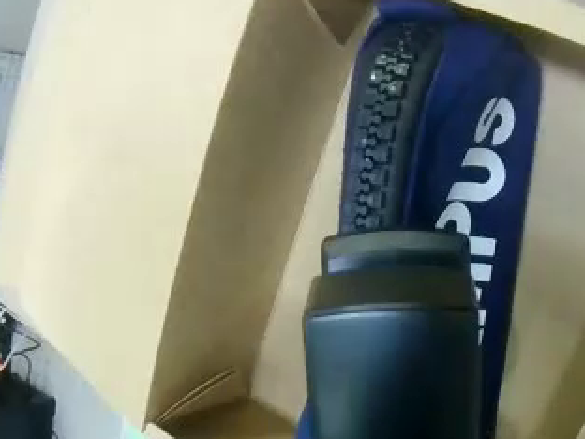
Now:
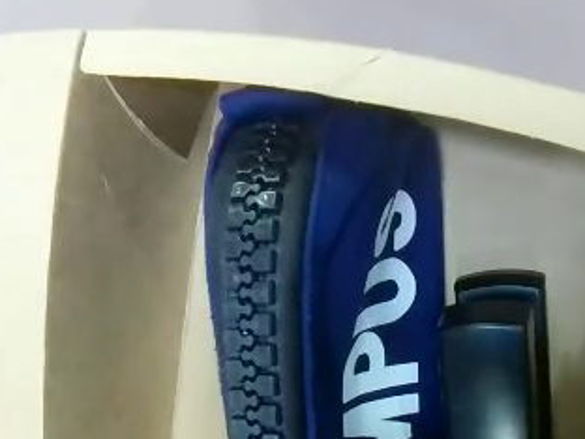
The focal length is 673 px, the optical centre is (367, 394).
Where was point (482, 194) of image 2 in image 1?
[571, 118]
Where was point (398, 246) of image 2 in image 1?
[496, 142]
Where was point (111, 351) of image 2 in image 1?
[251, 188]
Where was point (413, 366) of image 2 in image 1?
[492, 242]
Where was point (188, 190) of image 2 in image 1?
[338, 71]
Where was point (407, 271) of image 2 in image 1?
[500, 163]
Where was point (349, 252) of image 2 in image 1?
[454, 130]
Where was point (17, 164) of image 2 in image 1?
[209, 25]
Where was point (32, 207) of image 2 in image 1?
[216, 58]
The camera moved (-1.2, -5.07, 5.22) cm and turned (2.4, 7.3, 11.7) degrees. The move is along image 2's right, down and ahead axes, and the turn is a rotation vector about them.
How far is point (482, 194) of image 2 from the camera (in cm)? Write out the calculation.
Same point in image 1: (571, 118)
Lens distortion: too large to triangulate
Estimated depth ≈ 23.2 cm
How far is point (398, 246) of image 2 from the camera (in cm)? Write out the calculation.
Same point in image 1: (496, 142)
Lens distortion: too large to triangulate
Estimated depth ≈ 22.3 cm
